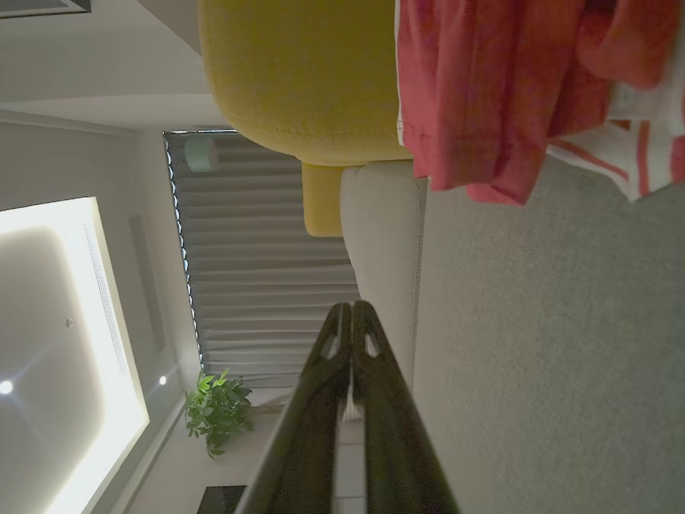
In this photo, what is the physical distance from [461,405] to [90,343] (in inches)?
127.29

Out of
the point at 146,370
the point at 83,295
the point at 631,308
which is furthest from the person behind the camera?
the point at 146,370

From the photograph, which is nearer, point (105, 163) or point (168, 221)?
point (105, 163)

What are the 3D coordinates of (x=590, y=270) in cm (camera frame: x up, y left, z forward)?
(-0.6, -10.9, 15.0)

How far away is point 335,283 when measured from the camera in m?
4.094

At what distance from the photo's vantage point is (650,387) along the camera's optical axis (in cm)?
12.2

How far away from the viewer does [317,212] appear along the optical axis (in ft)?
9.863

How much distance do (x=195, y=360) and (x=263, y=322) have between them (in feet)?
3.288

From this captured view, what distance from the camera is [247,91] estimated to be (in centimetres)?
50.8

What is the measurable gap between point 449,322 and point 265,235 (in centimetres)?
377.3

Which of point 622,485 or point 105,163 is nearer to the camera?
point 622,485

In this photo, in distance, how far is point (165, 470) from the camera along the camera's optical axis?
3.176 meters

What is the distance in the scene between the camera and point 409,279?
65.0 centimetres

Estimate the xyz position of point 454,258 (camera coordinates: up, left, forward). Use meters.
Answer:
(-0.001, -0.096, 0.299)

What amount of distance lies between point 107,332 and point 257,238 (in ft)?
5.534

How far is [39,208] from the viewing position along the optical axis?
91.83 inches

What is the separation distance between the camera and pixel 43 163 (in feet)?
8.054

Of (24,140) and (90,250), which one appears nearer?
(24,140)

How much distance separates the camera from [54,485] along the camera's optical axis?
86.78 inches

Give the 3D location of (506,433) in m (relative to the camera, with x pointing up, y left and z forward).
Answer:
(-0.113, -0.104, 0.212)

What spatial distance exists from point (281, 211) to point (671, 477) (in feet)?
12.800

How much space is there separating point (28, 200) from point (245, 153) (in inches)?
75.16

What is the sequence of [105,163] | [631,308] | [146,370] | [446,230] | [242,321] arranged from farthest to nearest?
[242,321] → [146,370] → [105,163] → [446,230] → [631,308]
